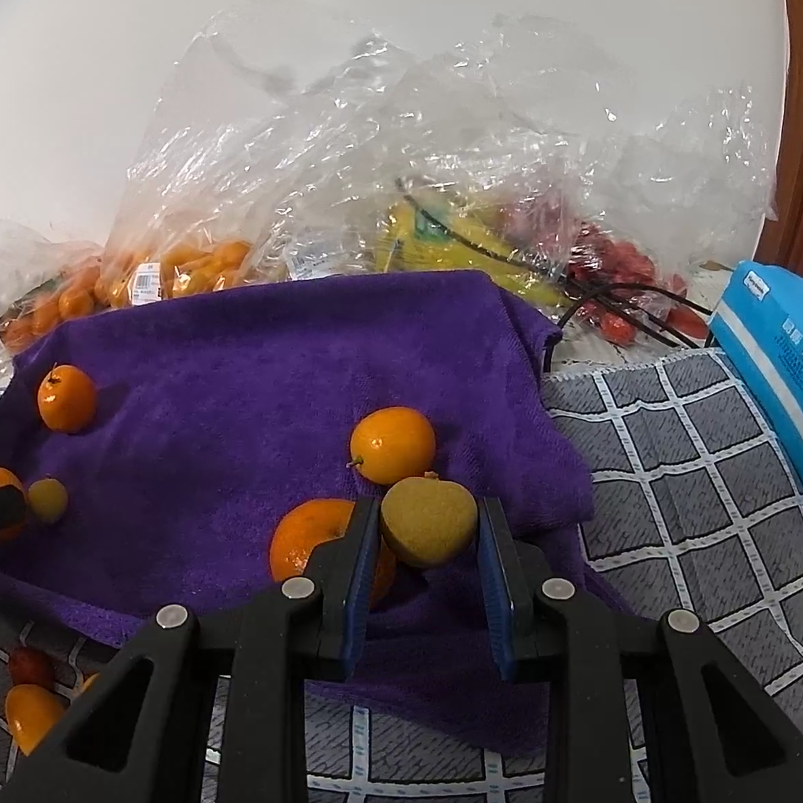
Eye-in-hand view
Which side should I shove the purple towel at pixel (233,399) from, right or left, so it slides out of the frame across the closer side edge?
right
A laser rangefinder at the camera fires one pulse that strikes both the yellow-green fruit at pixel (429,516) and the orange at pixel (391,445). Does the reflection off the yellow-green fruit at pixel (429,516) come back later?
no
